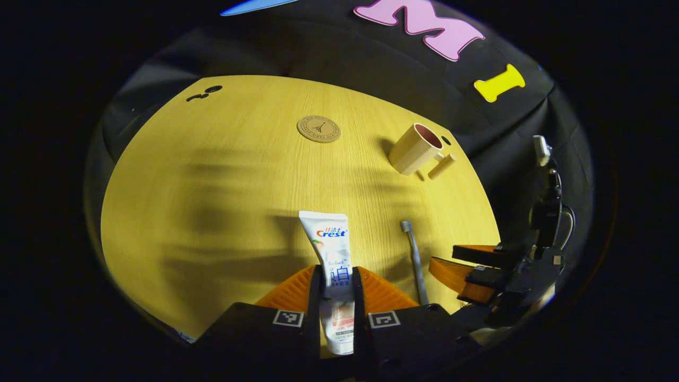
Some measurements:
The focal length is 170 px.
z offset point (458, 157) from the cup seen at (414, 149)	23.7 centimetres.
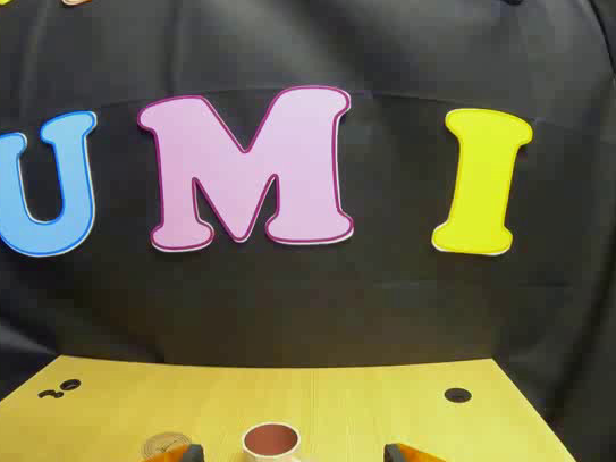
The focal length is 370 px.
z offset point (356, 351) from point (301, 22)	15.8 centimetres.
